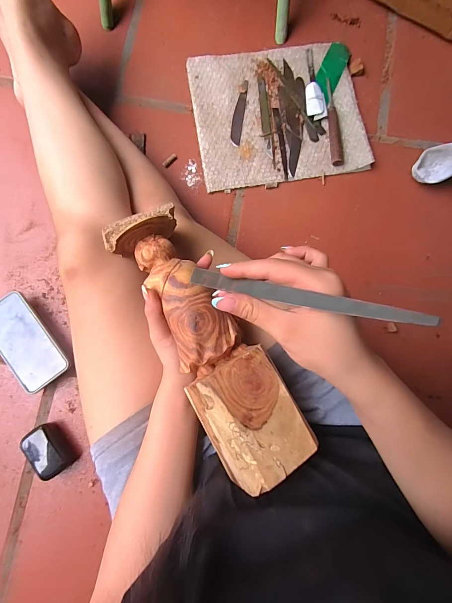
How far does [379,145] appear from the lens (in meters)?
0.591

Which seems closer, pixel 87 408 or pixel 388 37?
pixel 87 408

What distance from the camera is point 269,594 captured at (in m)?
0.204

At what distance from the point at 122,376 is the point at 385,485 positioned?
294 millimetres

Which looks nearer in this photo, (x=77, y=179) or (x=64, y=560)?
(x=77, y=179)

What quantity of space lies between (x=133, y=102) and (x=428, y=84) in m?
0.583

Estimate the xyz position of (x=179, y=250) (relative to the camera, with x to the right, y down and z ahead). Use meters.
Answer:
(-0.060, -0.065, 0.390)

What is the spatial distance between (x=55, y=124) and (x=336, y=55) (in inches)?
21.74

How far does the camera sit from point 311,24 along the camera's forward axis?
0.636 meters

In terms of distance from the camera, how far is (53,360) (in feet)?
1.587

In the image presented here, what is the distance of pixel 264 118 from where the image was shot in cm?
59.0

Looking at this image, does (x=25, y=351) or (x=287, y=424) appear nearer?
(x=287, y=424)

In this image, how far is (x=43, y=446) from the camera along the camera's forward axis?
0.464 meters

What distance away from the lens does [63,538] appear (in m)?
0.471

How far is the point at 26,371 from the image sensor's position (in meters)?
0.489

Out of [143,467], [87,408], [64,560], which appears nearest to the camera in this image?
[143,467]

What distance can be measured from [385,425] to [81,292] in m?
0.333

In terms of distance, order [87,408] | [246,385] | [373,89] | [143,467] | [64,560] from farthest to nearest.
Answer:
[373,89] → [64,560] → [87,408] → [143,467] → [246,385]

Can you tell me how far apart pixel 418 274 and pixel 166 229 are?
457mm

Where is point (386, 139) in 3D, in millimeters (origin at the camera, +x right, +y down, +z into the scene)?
(310, -313, 594)

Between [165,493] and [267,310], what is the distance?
0.227 m

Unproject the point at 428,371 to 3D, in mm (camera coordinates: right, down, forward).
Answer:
(343, 119, 518)

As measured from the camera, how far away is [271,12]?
2.090ft
